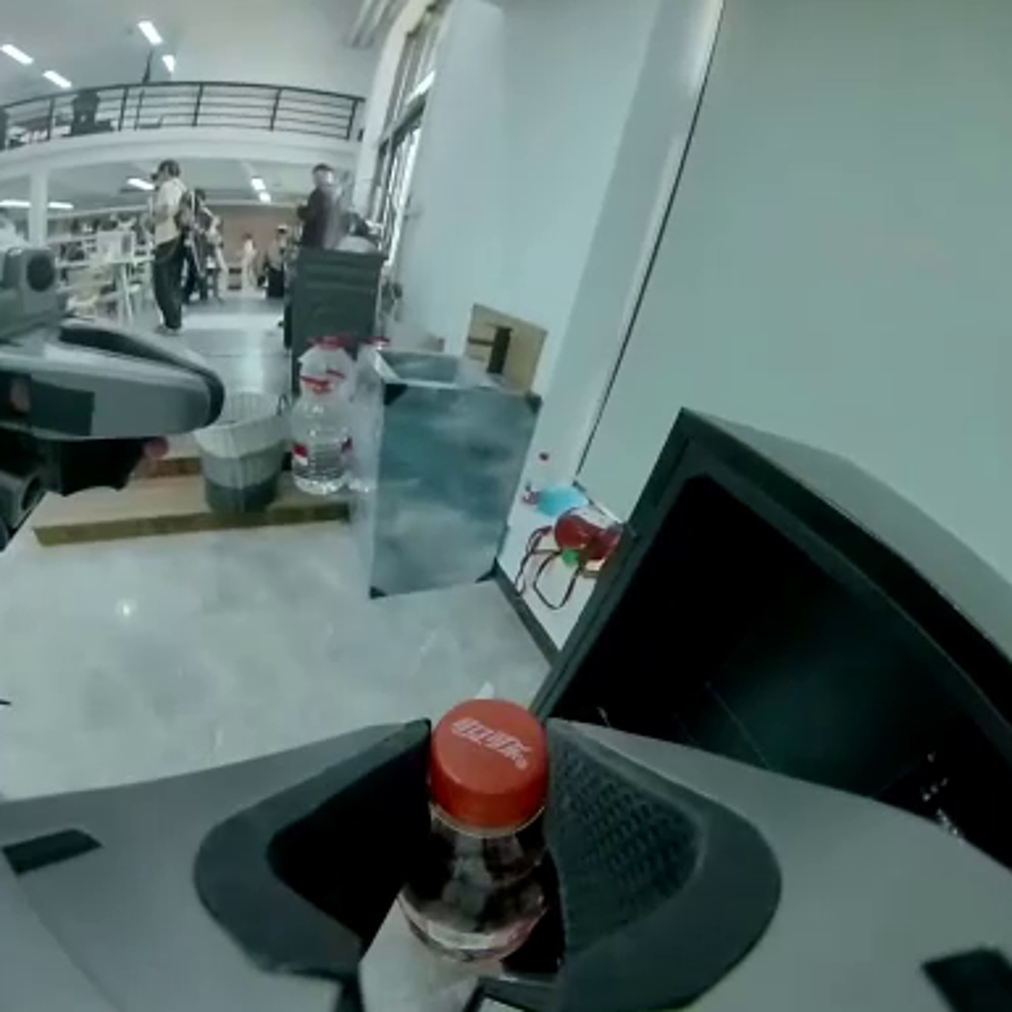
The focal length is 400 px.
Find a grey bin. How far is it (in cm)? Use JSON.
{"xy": [445, 432], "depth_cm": 117.4}
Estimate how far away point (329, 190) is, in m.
3.033
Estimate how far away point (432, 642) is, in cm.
136.1
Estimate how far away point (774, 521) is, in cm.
23.0
